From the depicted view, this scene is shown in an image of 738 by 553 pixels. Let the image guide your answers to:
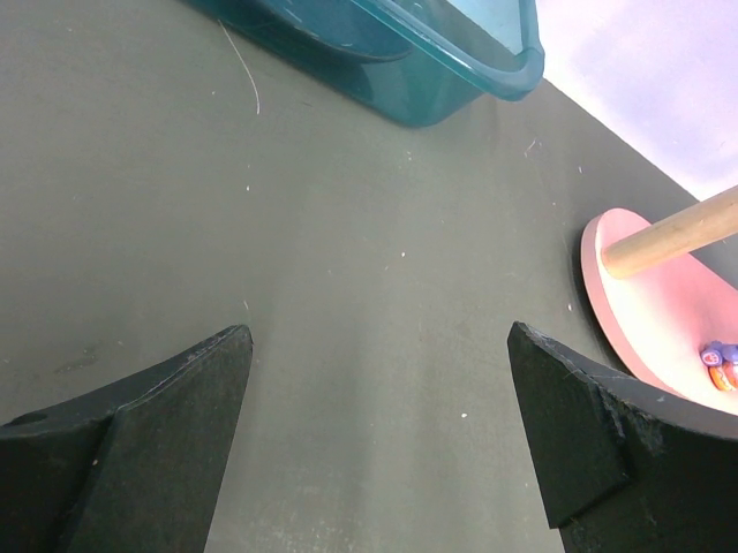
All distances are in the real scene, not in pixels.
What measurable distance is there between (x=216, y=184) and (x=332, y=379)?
4.70 inches

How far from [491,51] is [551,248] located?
175 millimetres

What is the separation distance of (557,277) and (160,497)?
0.352 meters

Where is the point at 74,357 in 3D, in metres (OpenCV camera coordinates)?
(-0.118, 0.032, 0.175)

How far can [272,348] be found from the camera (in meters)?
0.220

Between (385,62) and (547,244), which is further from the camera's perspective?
(547,244)

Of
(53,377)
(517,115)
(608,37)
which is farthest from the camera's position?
(608,37)

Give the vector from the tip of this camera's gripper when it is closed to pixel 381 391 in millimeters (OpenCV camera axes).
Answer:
(2, 42, 95)

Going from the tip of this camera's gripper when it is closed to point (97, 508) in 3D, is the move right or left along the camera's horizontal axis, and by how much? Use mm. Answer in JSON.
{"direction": "left", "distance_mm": 46}

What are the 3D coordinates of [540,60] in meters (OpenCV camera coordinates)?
(0.120, -0.157, 0.324)

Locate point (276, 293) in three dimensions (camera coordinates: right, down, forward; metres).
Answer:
(-0.051, 0.008, 0.233)

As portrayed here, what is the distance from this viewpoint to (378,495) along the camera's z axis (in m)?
0.220

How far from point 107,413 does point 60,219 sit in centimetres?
15.2

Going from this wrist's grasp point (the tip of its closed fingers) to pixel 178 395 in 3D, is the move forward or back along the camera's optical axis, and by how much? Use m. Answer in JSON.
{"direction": "back", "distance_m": 0.051}

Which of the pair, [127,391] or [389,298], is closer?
[127,391]

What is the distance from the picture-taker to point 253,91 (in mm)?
277

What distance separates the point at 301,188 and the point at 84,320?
0.134m

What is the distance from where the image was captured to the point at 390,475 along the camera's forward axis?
0.228 metres

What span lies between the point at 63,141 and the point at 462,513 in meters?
0.272

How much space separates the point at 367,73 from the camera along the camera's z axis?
0.304 metres

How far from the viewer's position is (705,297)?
0.456 m

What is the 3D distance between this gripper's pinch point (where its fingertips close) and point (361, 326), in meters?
0.105

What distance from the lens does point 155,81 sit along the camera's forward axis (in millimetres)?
242

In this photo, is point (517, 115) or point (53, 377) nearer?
point (53, 377)

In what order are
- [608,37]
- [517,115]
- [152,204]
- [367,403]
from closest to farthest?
1. [152,204]
2. [367,403]
3. [517,115]
4. [608,37]

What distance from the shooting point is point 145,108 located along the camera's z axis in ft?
0.765

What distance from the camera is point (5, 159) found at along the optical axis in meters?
0.189
